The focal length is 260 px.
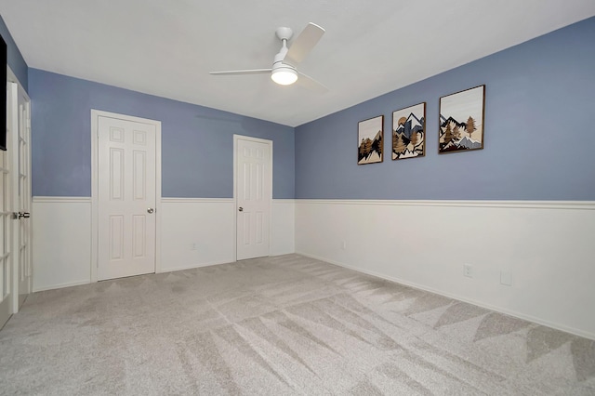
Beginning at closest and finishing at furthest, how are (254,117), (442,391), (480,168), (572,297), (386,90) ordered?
1. (442,391)
2. (572,297)
3. (480,168)
4. (386,90)
5. (254,117)

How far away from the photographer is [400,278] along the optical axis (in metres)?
3.30

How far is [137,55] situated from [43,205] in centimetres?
204

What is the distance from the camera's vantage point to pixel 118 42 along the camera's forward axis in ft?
7.80

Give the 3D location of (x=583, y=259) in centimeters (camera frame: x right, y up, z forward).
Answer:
(230, -50, 206)

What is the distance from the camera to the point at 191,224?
13.0 feet

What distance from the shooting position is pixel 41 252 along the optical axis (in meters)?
2.93

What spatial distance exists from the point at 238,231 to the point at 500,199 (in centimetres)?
362

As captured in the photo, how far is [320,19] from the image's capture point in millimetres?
2033

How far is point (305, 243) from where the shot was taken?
16.0ft

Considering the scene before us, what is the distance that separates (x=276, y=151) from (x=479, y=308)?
3.80 metres

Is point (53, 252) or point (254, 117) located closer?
point (53, 252)

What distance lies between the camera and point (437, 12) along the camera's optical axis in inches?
77.0

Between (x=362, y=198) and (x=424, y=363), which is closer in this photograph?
(x=424, y=363)

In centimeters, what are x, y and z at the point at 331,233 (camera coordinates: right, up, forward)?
(57, -60, 433)

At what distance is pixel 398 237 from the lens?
3.34 m

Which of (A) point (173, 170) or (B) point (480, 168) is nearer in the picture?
(B) point (480, 168)

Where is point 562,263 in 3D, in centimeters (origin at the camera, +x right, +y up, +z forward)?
(222, -55, 215)

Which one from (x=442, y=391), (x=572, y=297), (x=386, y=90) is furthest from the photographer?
(x=386, y=90)

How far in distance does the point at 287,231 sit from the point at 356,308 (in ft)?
8.84

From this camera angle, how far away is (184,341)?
1.90 metres

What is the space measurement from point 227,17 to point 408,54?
5.68 feet

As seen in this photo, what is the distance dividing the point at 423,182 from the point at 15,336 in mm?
4045
